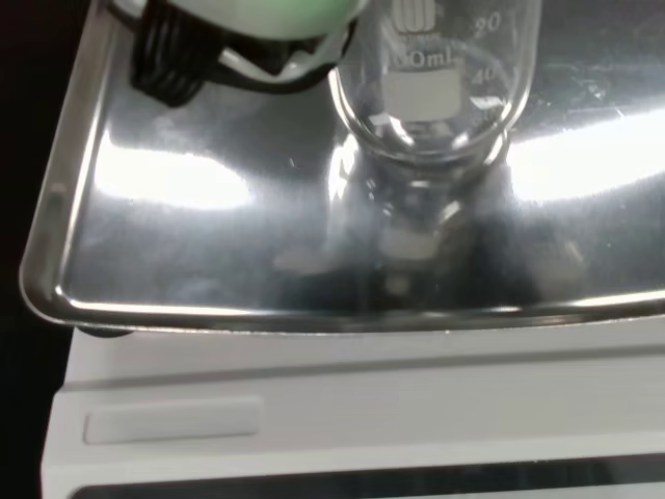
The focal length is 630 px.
Operator: Could you figure out which of the balance @ (311, 415) and the point at (30, 42) is farther away? Tell me briefly.
Robot: The point at (30, 42), it's more distant.
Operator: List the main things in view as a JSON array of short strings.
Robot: ["glass beaker", "shiny metal tray", "white appliance body", "black ribbed part with a white and green piece"]
Operator: distance from camera to the point at (355, 453) (millimeters)? Tell me briefly.
Robot: Close to 138 mm.
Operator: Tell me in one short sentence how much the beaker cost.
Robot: I can't tell the beaker's price from this photo.
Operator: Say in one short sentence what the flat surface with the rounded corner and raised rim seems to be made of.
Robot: It seems to be made of polished metal, probably stainless steel.
